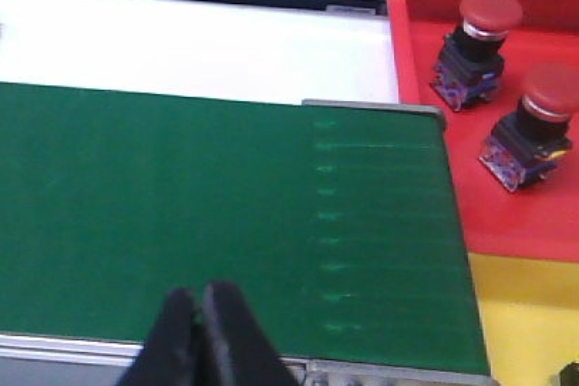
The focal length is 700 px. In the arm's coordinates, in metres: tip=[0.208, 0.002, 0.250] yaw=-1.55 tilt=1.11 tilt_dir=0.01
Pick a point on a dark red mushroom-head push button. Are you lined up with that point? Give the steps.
Dark red mushroom-head push button: pixel (468, 66)
Where the gripper would land, going straight down: below the image
Offset right in the image: about 0.172 m
Offset up in the image: about 0.291 m
Image right, in the arm's axes = (cos(yaw), sin(yaw)) = (cos(-1.55), sin(-1.55)) = (0.021, -1.000)
Image up, in the arm's axes = (-sin(yaw), cos(yaw)) = (1.000, 0.021)
Move = offset right * image right + offset up * image up = 0.172 * (0.021, -1.000) + 0.291 * (1.000, 0.021) = (0.295, -0.166) m
Goal = tip + move = (0.208, 0.002) + (0.295, -0.166) = (0.503, -0.164) m
Distance to move = sqrt(0.295^2 + (-0.166)^2) = 0.338 m
Lined up (within 0.02 m)? 0.338 >= 0.02, so no
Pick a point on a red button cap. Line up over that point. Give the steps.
Red button cap: pixel (491, 9)
Where the gripper would land, going straight down: below the image
Offset right in the image: about 0.177 m
Offset up in the image: about 0.299 m
Image right, in the arm's axes = (cos(yaw), sin(yaw)) = (cos(-1.55), sin(-1.55)) = (0.021, -1.000)
Image up, in the arm's axes = (-sin(yaw), cos(yaw)) = (1.000, 0.021)
Move = offset right * image right + offset up * image up = 0.177 * (0.021, -1.000) + 0.299 * (1.000, 0.021) = (0.303, -0.171) m
Goal = tip + move = (0.208, 0.002) + (0.303, -0.171) = (0.511, -0.169) m
Distance to move = sqrt(0.303^2 + (-0.171)^2) = 0.348 m
Lined up before the move (within 0.02 m)? 0.348 >= 0.02, so no
